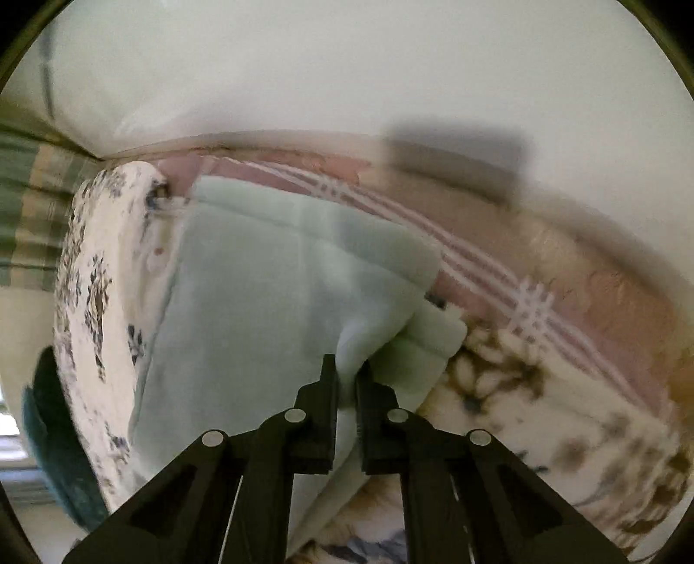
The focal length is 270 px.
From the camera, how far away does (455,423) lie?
0.494ft

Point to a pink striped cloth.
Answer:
[499,269]

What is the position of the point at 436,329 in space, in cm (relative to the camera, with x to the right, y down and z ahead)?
(5.1, 1.9, 14.2)

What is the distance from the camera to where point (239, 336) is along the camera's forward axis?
0.170m

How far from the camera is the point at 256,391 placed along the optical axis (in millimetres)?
155

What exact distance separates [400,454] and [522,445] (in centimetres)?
13.3

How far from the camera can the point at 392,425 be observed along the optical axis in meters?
0.075

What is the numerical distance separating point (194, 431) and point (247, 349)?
0.078 metres

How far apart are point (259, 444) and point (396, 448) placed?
40mm

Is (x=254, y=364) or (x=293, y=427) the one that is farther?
(x=254, y=364)

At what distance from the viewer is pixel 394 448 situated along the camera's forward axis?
2.69 inches

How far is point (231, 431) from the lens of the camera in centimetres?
15.1

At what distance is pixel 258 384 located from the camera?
0.156m

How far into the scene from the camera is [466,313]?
0.166 meters

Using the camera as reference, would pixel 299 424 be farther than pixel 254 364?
No

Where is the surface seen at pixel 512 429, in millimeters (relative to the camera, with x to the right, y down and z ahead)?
(112, 89, 135)

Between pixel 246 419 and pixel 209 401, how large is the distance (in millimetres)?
33
